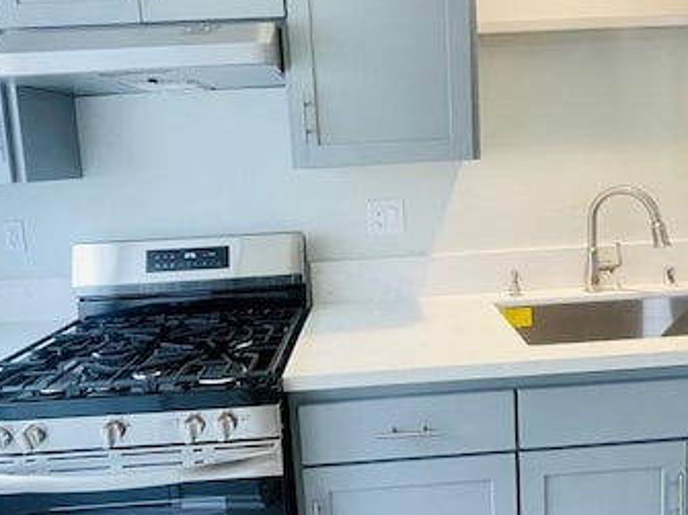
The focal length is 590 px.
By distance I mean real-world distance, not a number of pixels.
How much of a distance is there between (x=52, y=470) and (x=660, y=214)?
1.80m

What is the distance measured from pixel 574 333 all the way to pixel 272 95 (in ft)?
4.10

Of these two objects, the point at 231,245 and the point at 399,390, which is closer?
the point at 399,390

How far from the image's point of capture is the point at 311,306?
1.96m

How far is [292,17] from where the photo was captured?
60.6 inches

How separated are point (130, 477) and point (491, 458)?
80 centimetres

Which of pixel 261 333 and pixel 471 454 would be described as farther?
pixel 261 333

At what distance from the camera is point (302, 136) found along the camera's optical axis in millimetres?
1597

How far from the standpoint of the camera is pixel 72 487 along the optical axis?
1367mm

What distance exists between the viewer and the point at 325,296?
199cm

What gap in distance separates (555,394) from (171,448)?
2.83ft

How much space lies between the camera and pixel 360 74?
1560 mm

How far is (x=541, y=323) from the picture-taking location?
6.20 ft

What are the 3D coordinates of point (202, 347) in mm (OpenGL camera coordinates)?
(-354, -225, -1576)

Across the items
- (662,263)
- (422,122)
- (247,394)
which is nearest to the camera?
(247,394)

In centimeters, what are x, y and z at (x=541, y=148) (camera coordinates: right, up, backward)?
(66, 36, -190)

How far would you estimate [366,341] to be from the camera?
1538 millimetres

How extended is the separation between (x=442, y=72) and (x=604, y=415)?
95 cm

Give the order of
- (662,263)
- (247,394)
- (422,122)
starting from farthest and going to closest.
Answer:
(662,263) > (422,122) > (247,394)

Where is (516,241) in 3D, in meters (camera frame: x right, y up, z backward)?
(0.59, 0.06, -1.95)

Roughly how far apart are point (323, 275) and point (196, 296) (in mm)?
405

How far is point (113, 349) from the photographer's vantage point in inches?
63.7

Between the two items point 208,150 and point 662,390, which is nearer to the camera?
point 662,390
